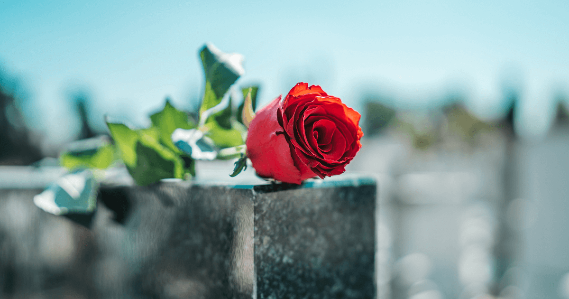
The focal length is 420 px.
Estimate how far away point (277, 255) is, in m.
0.240
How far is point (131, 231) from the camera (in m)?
0.305
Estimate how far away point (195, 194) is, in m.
0.263
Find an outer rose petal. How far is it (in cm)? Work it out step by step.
Location: (270, 146)
Opposite edges: (259, 111), (281, 180)
Size in pixels = sqrt((281 - 259)^2 + (180 - 111)^2) = 72 px
Real size: about 4.0 cm
Depth = focal length * real size / size in pixels = 420 * 4.0 / 72 = 23.3 cm
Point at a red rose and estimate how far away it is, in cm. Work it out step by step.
Location: (303, 135)
Opposite edges: (247, 150), (359, 120)
Size in pixels = sqrt((359 - 247)^2 + (150 - 120)^2) = 116 px
Real size: about 6.1 cm
Depth = focal length * real size / size in pixels = 420 * 6.1 / 116 = 22.1 cm
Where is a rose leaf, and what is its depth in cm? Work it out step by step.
Location: (146, 154)
Opposite edges: (107, 125), (182, 177)
Size in pixels = sqrt((182 - 107)^2 + (177 - 125)^2) = 91 px
Real size: about 6.3 cm
Depth = focal length * real size / size in pixels = 420 * 6.3 / 91 = 29.1 cm
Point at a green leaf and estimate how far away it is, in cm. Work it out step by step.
Location: (218, 81)
Opposite edges: (215, 120), (220, 51)
Size in pixels = sqrt((220 - 215)^2 + (120 - 51)^2) = 69 px
Real size: about 4.5 cm
Depth = focal length * real size / size in pixels = 420 * 4.5 / 69 = 27.4 cm
